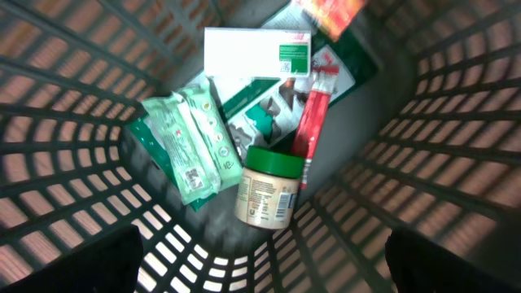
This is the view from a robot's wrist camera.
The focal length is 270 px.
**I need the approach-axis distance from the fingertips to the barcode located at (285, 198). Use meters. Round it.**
Close to 0.16 meters.

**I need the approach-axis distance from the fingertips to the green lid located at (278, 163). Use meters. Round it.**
Close to 0.17 meters.

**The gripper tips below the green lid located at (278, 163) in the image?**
Yes.

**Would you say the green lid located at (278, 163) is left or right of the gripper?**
Going by the photo, right.

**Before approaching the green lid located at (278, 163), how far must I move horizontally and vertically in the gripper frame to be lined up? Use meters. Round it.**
Move the gripper 0.02 meters right and 0.07 meters down.

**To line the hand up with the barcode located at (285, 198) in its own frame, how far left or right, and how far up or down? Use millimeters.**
The sideways and vertical offset from the gripper's axis to the barcode located at (285, 198) is 25 millimeters right and 103 millimeters down.

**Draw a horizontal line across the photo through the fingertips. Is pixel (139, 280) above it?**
No.

